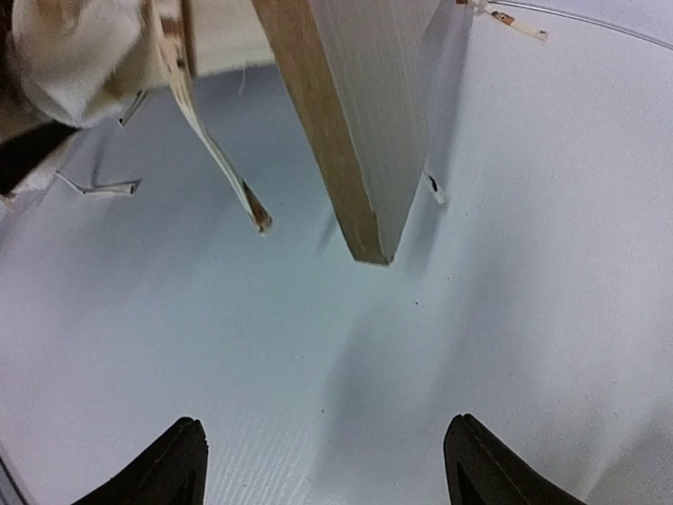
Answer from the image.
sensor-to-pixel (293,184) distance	26.9 cm
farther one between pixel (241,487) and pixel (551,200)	Pixel (551,200)
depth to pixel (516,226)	20.7 cm
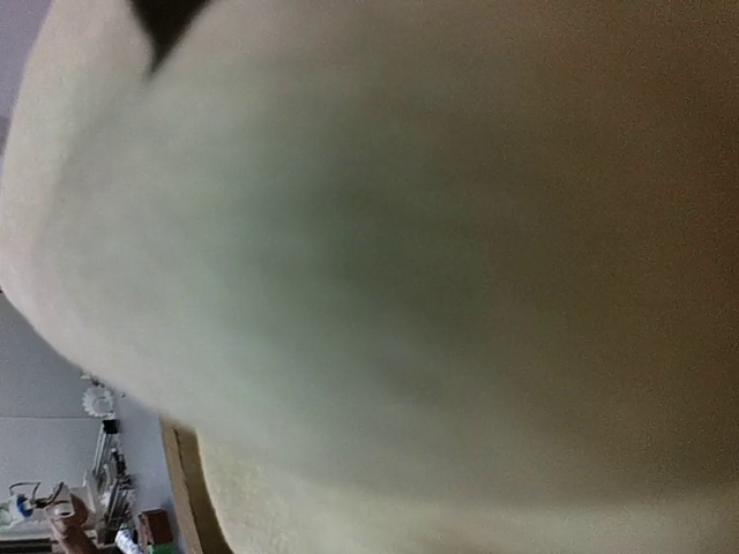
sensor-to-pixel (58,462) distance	60.4 cm
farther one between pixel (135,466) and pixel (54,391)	Pixel (54,391)
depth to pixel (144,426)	50.4 cm
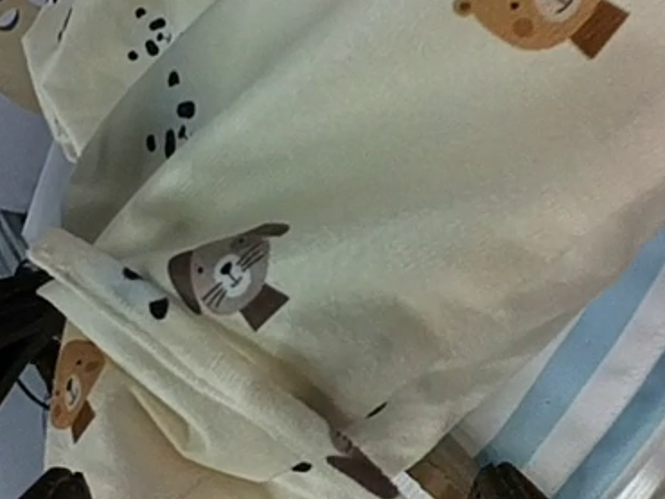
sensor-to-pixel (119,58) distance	27.8 cm
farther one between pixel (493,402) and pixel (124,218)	Pixel (493,402)
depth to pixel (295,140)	13.0 cm
